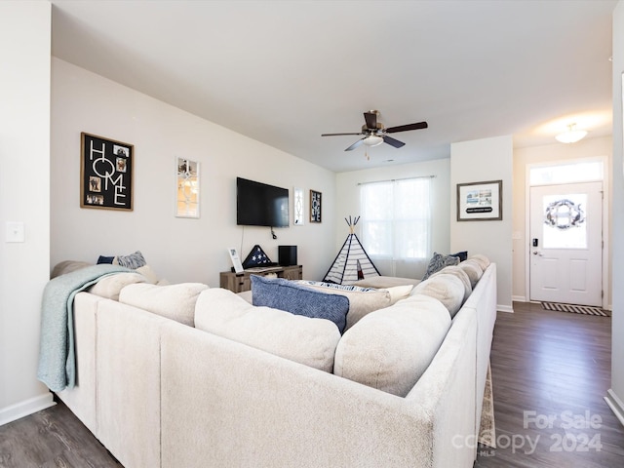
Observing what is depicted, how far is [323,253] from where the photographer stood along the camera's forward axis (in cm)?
596

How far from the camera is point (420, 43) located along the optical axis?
7.09 ft

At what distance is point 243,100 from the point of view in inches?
121

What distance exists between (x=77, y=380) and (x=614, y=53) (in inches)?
150

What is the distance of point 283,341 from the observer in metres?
0.85

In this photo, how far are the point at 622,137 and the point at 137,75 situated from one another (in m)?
3.71

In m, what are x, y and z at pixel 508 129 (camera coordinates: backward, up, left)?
(-3.88, 1.43, -2.67)

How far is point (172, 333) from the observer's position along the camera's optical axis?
3.27 feet

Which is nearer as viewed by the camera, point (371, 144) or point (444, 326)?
point (444, 326)

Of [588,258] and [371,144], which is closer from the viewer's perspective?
[371,144]

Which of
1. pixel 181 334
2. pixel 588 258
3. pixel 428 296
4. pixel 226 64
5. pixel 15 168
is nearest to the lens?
pixel 181 334

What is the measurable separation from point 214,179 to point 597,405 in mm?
4018

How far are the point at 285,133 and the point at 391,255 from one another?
322 centimetres

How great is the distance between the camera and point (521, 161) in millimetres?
4797

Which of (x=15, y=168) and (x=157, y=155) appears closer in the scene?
(x=15, y=168)

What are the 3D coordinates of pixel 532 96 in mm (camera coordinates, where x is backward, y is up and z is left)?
(-2955, 1429, -2287)

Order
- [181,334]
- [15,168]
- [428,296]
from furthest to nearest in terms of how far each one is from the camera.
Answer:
[15,168] → [428,296] → [181,334]

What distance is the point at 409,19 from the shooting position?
1926mm

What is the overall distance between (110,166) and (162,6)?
148 centimetres

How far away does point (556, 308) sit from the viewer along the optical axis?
422cm

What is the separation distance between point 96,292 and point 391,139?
124 inches

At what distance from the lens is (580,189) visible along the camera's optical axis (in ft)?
14.3

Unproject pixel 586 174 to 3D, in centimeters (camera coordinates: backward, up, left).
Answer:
(-436, 92, -419)
